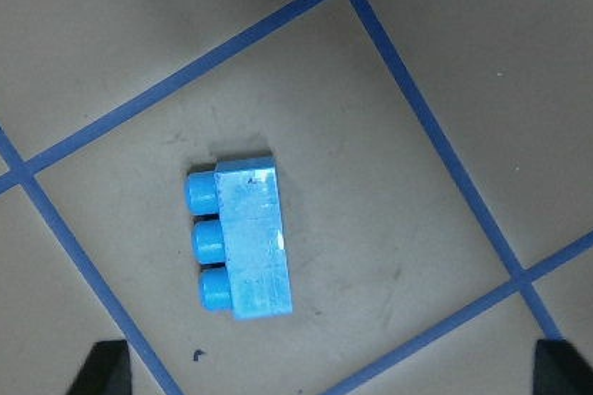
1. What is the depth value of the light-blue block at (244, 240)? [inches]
About 15.3 inches from the camera.
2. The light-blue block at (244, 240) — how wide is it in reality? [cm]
Maybe 5.5 centimetres.
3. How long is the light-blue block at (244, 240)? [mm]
Maybe 96 millimetres.
